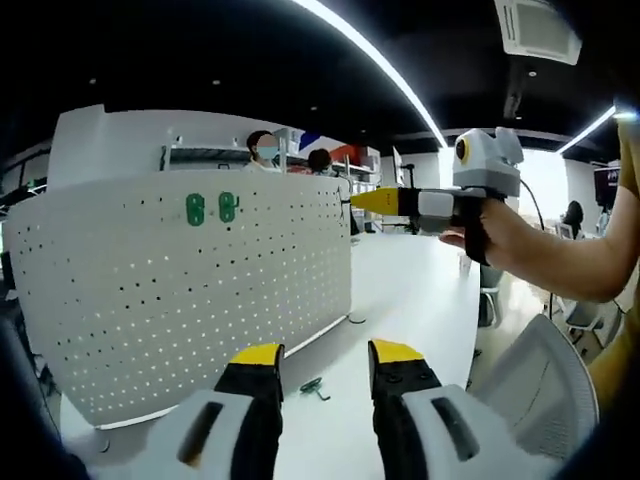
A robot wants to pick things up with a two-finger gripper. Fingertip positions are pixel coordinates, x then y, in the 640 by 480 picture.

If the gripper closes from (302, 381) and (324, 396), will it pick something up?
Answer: Yes

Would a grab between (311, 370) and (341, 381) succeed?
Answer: No

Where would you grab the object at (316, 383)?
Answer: [[309, 398], [313, 376]]

